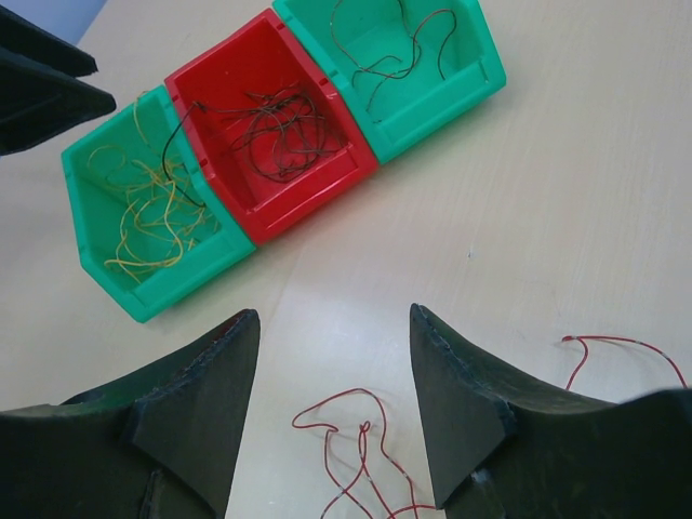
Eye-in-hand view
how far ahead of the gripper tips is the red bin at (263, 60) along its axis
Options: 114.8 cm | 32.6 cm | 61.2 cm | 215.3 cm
32.6 cm
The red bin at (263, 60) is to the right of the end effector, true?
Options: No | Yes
No
